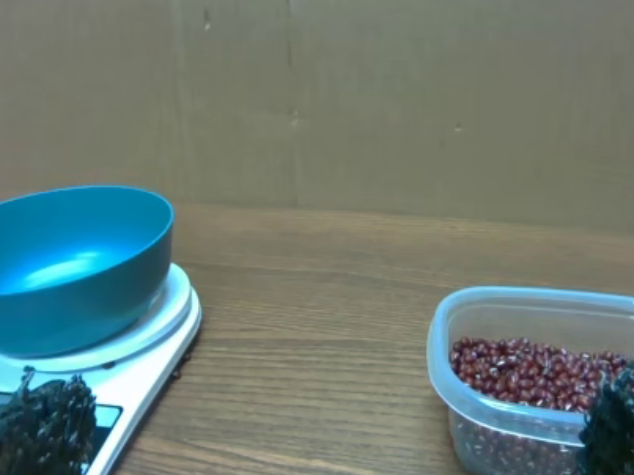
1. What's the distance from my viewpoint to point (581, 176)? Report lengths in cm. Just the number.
55.3
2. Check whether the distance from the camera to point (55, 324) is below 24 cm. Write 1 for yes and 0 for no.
0
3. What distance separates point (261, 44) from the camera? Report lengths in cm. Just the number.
57.8
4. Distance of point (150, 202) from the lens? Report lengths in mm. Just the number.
420
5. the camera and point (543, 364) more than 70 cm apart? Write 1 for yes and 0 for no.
0
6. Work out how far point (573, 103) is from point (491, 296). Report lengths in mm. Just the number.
306
